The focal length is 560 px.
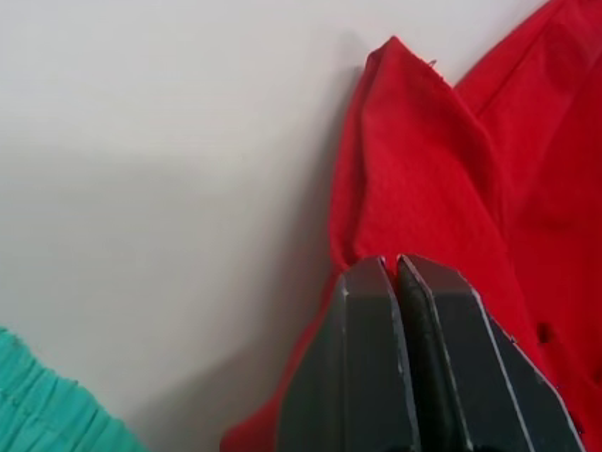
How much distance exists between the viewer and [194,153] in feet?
0.42

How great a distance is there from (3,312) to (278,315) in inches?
2.22

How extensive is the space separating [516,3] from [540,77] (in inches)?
1.72

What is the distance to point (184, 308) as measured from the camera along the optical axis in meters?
0.12

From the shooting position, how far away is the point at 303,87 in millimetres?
153

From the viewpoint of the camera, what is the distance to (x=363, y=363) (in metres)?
0.06

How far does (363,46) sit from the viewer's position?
17.2cm

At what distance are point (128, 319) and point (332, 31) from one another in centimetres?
10.3

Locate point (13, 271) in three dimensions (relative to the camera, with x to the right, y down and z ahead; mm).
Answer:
(-51, 8, 101)

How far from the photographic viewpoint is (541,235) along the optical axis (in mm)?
200

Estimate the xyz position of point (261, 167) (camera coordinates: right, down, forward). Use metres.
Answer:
(-0.010, -0.014, 0.138)

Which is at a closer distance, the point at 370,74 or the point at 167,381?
the point at 167,381

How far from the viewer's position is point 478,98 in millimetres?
192

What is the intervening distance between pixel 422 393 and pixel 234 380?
0.06 m

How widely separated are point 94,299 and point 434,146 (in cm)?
9.6

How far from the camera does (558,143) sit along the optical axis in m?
0.22

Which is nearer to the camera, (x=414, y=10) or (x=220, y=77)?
(x=220, y=77)

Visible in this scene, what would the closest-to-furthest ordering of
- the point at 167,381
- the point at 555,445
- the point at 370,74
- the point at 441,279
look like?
the point at 555,445 < the point at 441,279 < the point at 167,381 < the point at 370,74

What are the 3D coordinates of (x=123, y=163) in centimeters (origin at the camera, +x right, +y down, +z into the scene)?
(-3.7, -1.3, 11.8)

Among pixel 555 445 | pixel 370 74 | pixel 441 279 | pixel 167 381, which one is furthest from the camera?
pixel 370 74

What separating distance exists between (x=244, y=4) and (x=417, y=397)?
11.6cm

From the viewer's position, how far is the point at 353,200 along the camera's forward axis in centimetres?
13.3

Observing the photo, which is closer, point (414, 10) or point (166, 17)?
point (166, 17)
